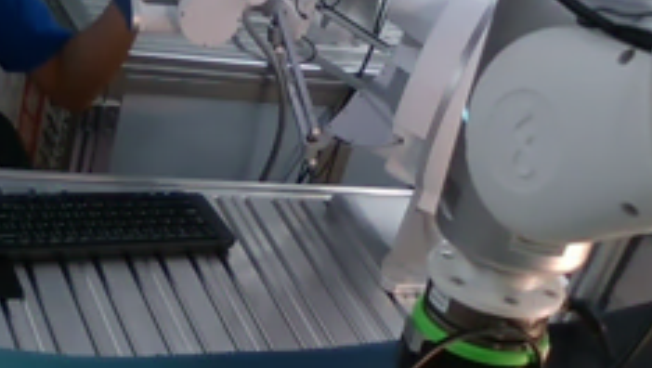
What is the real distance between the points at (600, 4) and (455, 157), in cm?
15.1
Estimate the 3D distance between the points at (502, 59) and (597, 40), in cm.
4.6
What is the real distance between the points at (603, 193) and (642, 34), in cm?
6.9
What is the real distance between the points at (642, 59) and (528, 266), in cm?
24.0
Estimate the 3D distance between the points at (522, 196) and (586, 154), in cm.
4.1
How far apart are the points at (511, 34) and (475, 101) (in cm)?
13.3
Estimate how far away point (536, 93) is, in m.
0.559
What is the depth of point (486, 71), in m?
0.586
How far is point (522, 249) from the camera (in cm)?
74.9
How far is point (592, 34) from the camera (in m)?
0.555
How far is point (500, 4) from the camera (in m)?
0.718
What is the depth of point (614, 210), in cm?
54.7
